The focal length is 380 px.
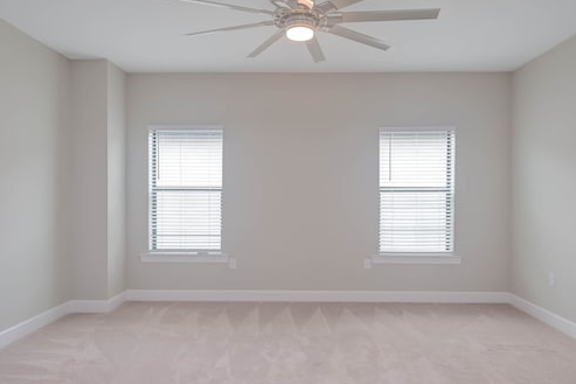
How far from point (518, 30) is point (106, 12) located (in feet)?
11.2

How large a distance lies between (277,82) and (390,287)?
2.78m

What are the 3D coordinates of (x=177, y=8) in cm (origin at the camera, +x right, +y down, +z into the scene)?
(-84, -140, 290)

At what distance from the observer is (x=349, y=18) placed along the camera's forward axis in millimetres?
2157

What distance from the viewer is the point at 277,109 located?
4.50 meters

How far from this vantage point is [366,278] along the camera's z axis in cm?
443

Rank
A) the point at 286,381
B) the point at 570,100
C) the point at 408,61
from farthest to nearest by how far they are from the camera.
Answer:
1. the point at 408,61
2. the point at 570,100
3. the point at 286,381

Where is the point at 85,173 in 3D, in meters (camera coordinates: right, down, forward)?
(-2.18, -0.21, 4.21)

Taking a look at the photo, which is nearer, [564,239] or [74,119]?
[564,239]

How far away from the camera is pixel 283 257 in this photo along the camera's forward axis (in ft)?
14.8

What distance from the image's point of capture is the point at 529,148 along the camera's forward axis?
3.94 metres

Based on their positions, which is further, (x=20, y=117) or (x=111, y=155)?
(x=111, y=155)

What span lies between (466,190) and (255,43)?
2.89m

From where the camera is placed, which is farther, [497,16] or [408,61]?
[408,61]

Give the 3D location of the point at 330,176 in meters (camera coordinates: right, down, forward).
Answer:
(0.51, -0.18, 4.46)

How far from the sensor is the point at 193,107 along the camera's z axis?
457cm

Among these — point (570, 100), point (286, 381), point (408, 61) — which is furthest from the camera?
point (408, 61)

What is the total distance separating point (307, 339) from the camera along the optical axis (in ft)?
11.0

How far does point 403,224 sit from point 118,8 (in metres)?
3.55

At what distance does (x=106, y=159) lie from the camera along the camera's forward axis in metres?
4.20

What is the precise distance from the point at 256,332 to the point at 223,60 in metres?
2.79

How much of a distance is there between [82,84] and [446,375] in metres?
4.43

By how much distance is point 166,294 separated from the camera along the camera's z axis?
4586 mm
